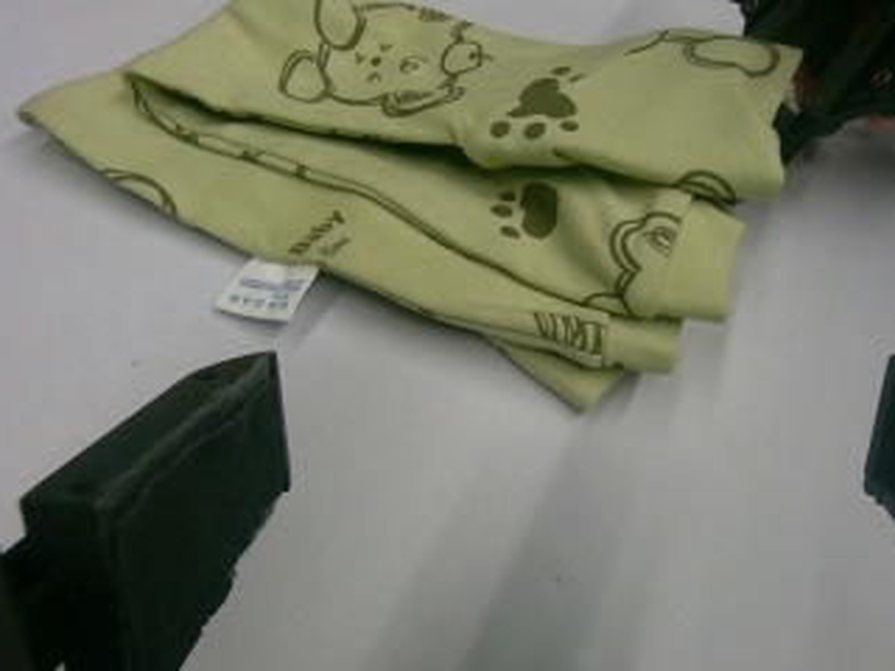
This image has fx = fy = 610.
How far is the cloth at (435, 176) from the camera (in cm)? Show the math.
Physical span: about 22.4 cm
Endpoints: (49, 133), (730, 209)
Apparent span = sqrt((730 - 49)^2 + (209 - 133)^2) = 685 px
Distance = focal length * physical span / apparent span = 610 * 22.4 / 685 = 19.9 cm
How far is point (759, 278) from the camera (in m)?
0.233
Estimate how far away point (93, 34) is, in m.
0.248
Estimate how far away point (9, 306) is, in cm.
16.8
